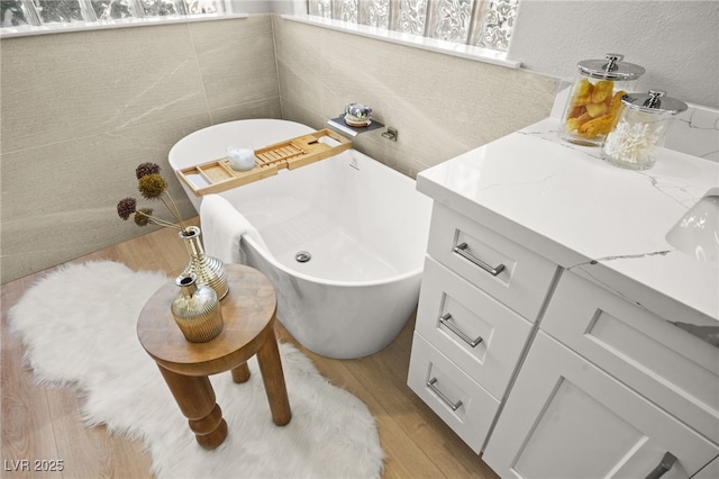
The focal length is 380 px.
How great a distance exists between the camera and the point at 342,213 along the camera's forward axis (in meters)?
2.13

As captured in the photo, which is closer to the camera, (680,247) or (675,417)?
(675,417)

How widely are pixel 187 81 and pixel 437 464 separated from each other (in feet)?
6.96

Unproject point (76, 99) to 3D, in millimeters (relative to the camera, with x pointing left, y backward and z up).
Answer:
(1306, -1779, 647)

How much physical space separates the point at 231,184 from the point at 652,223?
1532 mm

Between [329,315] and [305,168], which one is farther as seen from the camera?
[305,168]

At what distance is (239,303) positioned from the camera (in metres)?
1.10

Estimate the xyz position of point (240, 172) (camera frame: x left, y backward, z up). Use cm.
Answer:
(57, -184, 32)

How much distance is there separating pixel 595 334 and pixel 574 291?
0.31 feet

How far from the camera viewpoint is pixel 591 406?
2.56 ft

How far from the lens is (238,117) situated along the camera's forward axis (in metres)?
2.35

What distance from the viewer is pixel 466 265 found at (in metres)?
0.88

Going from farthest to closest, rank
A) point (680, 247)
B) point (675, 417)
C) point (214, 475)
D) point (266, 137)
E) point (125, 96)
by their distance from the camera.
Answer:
point (266, 137)
point (125, 96)
point (214, 475)
point (680, 247)
point (675, 417)

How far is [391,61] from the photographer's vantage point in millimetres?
1632

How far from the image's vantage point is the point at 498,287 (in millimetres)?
838

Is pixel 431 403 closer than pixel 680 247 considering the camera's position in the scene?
No

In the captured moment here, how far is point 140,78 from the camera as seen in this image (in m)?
1.91

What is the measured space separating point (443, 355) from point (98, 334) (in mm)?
1478

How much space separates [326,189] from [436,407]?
1322mm

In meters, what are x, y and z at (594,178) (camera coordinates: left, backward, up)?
(-0.54, -0.88, 0.14)

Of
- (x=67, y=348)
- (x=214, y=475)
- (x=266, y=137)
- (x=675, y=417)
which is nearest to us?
(x=675, y=417)

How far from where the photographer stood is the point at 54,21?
67.6 inches

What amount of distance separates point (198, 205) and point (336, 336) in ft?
3.12
